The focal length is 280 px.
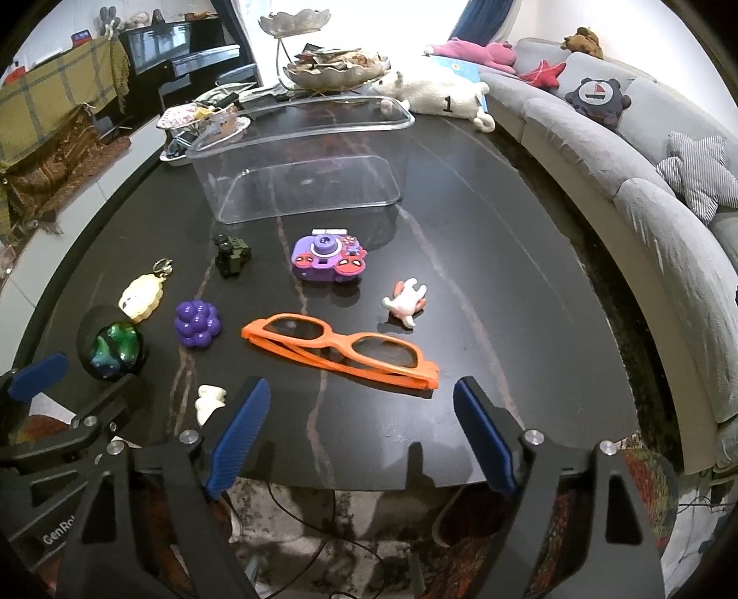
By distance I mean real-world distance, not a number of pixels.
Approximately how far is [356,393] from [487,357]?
0.096 metres

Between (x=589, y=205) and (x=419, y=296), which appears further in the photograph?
(x=589, y=205)

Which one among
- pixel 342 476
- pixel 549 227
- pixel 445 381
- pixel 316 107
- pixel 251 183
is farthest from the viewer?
pixel 316 107

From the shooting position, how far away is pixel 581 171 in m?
0.661

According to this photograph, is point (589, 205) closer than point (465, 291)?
No

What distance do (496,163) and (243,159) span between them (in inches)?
14.50

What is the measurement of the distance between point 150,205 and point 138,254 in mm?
135

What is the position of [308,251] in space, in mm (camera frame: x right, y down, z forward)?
(-44, -41, 229)

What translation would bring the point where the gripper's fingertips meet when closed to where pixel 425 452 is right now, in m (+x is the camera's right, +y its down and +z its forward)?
(0.038, 0.055, 0.022)

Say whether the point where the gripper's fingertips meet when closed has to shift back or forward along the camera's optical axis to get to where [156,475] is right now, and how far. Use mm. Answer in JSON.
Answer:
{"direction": "back", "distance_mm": 77}

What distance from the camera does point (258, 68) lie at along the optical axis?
6.084 feet

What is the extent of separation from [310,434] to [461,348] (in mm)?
119

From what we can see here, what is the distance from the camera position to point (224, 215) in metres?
0.282

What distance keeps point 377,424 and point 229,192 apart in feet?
0.849

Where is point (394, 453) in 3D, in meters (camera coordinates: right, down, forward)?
(0.020, 0.092, 0.152)

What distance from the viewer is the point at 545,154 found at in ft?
2.878

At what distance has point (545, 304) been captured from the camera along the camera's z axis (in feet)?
0.697

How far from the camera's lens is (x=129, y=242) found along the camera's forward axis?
0.961ft

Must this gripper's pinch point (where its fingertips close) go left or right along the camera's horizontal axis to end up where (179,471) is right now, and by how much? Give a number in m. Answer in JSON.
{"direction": "left", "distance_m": 0.048}

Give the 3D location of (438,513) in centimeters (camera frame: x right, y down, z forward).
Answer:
(14.9, 40.9, 41.7)

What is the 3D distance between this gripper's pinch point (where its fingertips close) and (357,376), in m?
0.056

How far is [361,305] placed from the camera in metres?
0.218

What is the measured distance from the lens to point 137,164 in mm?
1085

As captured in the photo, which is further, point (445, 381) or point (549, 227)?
point (549, 227)

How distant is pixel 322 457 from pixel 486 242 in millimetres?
240

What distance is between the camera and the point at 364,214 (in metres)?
0.288

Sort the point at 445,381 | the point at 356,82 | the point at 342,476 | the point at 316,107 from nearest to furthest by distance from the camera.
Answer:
the point at 342,476
the point at 445,381
the point at 316,107
the point at 356,82
